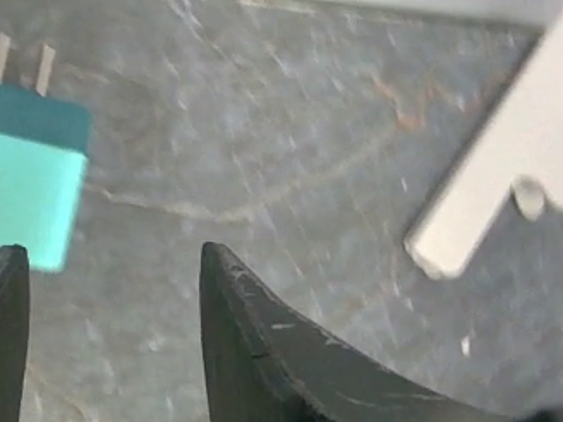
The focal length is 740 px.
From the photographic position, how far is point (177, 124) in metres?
0.235

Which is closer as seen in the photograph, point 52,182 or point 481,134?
point 52,182

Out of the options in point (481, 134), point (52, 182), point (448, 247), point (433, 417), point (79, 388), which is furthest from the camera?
point (481, 134)

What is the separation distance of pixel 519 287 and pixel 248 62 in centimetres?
14.7

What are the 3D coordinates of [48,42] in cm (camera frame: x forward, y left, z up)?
(21.1, 6.9, 5.0)

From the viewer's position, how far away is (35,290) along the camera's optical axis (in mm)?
207

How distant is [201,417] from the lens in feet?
0.780

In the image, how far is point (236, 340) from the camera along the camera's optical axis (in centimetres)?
9.8

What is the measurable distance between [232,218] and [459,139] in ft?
0.348

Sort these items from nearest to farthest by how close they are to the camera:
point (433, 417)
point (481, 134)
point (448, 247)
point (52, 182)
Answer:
point (433, 417) → point (52, 182) → point (448, 247) → point (481, 134)

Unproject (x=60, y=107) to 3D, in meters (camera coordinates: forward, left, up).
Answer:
(0.190, 0.058, 0.028)

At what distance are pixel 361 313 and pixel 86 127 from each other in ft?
0.418

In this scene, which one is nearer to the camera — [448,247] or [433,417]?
[433,417]

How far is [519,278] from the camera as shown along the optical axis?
321 mm

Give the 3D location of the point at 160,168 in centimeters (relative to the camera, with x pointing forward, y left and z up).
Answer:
(23.1, 3.8, 1.3)

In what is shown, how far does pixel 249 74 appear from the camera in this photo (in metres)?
0.251

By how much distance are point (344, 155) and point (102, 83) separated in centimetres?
9.4

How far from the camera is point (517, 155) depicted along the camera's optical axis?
12.04 inches

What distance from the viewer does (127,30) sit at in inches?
8.90

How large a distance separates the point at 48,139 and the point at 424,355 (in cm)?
16.9

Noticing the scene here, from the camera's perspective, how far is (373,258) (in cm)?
27.9

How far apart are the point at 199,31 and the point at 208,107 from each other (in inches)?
0.98

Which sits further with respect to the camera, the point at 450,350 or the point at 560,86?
the point at 560,86
